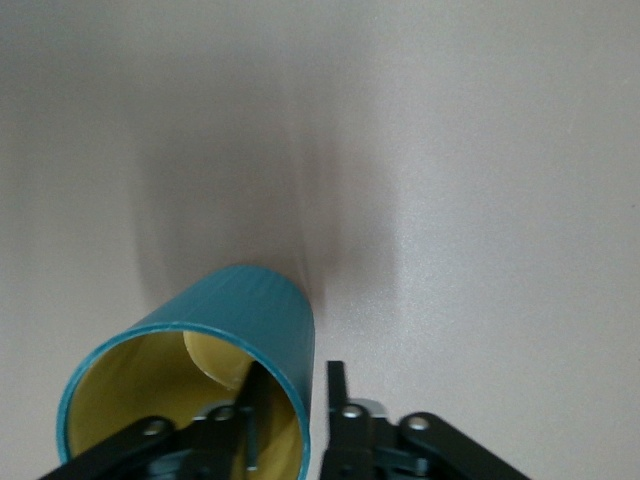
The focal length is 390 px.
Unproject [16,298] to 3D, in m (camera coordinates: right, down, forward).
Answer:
(-0.171, 0.032, 0.214)

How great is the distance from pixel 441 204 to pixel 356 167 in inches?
1.89

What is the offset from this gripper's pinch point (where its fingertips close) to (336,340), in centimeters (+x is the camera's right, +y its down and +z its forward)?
(1.8, -0.5, 4.9)

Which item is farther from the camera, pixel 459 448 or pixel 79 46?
pixel 79 46

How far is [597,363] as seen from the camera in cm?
21.1

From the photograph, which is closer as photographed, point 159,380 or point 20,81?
point 159,380

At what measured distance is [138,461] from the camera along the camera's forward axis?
0.323ft

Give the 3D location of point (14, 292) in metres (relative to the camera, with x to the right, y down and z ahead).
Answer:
(-0.172, 0.028, 0.214)

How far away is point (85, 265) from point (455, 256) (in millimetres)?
200

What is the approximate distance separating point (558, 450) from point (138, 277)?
0.841ft

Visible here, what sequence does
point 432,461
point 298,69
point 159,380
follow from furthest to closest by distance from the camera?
point 298,69
point 159,380
point 432,461

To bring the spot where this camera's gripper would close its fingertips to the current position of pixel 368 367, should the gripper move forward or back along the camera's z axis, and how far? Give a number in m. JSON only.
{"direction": "forward", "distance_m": 0.051}

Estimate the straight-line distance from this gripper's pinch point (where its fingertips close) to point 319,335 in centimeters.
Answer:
5.0

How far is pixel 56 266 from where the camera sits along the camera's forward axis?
0.21 m

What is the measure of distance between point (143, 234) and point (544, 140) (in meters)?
0.21

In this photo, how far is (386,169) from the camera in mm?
198

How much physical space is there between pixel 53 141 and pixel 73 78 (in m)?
0.03

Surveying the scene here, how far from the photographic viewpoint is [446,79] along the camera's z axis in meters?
0.19

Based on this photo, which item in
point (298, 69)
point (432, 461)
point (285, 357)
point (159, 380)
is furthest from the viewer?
point (298, 69)

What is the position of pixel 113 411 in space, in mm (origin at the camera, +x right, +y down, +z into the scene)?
(-78, 63, 143)

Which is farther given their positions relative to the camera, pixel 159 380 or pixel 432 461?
pixel 159 380

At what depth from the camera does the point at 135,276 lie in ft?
0.69

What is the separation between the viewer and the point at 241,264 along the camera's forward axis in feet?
0.68

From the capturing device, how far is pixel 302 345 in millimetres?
156

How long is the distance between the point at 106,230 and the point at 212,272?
61mm

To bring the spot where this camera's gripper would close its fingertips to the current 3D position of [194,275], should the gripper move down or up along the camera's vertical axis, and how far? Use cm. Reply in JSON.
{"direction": "up", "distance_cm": 4.1}

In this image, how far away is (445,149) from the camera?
19.6 cm
